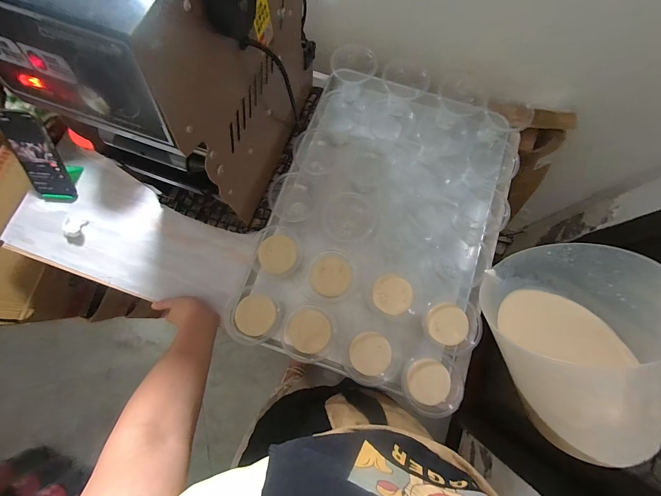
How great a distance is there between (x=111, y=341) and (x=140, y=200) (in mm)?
1047

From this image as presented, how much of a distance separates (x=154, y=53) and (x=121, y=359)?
4.941ft

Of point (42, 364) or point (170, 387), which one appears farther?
point (42, 364)

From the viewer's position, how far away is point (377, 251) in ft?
1.893

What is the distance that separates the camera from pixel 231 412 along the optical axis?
1.174 meters

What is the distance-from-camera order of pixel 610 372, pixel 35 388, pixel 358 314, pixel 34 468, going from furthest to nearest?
pixel 35 388 > pixel 34 468 > pixel 358 314 > pixel 610 372

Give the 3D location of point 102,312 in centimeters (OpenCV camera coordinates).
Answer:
(-76.7, 21.6, 98.3)

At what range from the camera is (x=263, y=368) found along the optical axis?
1217 millimetres

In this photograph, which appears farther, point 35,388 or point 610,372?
point 35,388

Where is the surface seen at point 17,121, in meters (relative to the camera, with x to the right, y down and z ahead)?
(-0.555, -0.225, 0.519)

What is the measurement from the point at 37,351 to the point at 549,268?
1750mm

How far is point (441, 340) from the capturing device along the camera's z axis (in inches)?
18.47

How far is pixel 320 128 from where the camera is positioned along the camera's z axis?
0.622m

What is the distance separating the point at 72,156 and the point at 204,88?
0.486 metres

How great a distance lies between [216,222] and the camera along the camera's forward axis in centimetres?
59.3

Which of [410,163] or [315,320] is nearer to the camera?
[315,320]

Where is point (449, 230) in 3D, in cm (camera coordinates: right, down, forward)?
(23.9, -3.5, 58.7)

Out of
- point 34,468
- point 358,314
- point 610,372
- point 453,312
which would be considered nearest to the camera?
point 610,372

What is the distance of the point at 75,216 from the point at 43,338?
1.002 m

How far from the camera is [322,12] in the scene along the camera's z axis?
691mm

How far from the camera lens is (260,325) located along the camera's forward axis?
1.599 ft

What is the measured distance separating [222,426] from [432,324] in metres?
1.064

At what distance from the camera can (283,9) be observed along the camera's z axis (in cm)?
40.0
